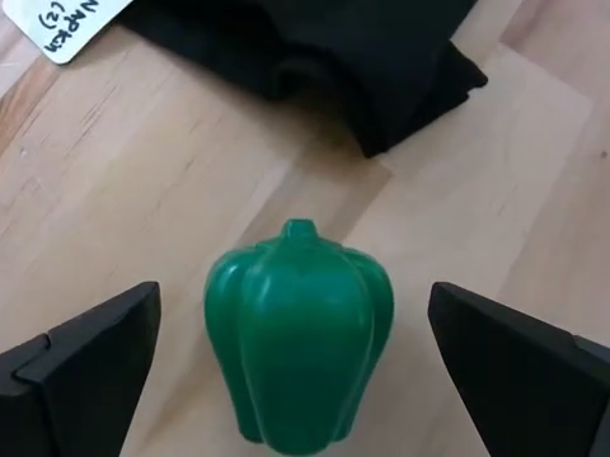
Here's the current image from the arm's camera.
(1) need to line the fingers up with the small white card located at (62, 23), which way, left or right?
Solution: left
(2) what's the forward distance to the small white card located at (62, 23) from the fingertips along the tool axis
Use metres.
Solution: 0.061
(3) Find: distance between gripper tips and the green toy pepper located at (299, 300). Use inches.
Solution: 0.8
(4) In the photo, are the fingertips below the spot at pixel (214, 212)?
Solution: yes
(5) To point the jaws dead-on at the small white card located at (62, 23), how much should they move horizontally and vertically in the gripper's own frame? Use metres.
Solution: 0.081 to the left; 0.075 up
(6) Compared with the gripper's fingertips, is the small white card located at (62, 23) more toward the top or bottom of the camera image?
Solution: top
